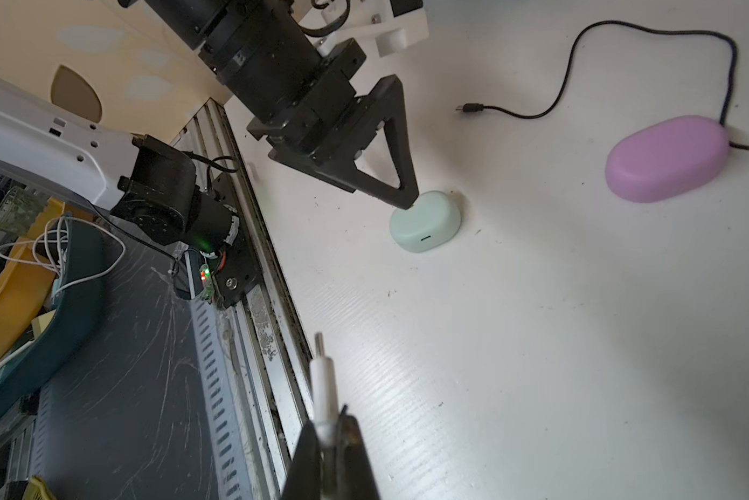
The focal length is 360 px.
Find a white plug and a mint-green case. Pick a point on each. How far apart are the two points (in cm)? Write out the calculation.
White plug: pixel (324, 379), depth ≈ 9.4 cm
Mint-green case: pixel (428, 220), depth ≈ 30.2 cm
Gap in the image plane ≈ 9.9 cm
Depth gap = 30.2 - 9.4 = 20.8 cm
Distance = √(gap in the image plane² + depth gap²) = √(9.9² + 20.8²) = 23.0 cm
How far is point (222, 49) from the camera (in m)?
0.215
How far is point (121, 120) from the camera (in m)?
0.649
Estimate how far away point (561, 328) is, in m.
0.239
